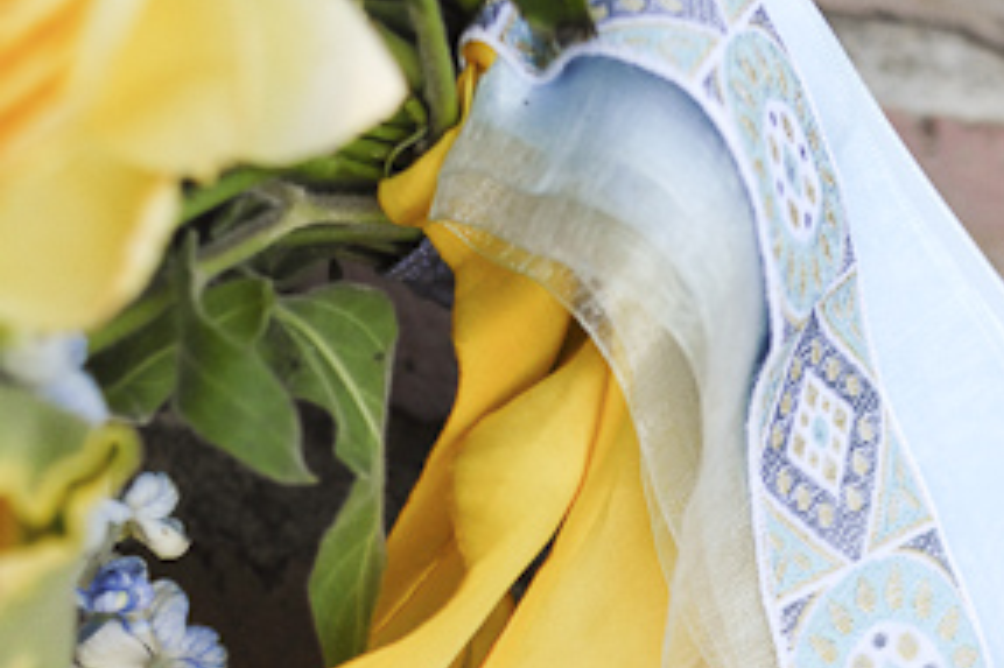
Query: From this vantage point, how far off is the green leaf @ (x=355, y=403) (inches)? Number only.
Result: 18
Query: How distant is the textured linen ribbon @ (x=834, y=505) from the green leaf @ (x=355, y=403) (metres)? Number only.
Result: 0.09
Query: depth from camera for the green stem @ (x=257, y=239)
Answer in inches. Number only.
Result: 18
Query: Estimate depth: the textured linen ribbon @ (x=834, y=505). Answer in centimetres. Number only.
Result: 48
